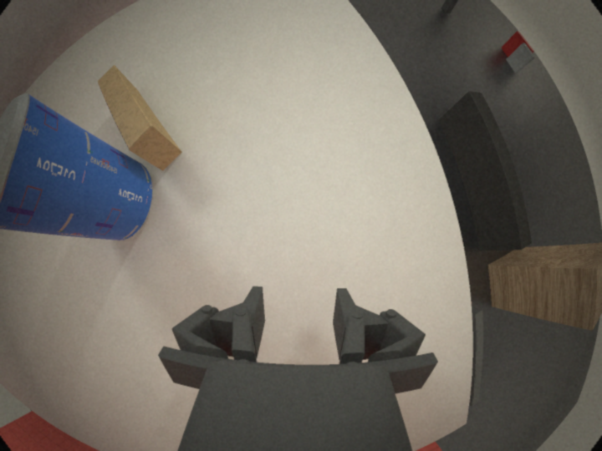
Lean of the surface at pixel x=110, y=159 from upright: 0 degrees
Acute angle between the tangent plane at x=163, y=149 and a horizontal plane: 90 degrees
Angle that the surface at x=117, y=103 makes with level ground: 0 degrees
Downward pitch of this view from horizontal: 84 degrees
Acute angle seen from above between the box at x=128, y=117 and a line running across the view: 48 degrees
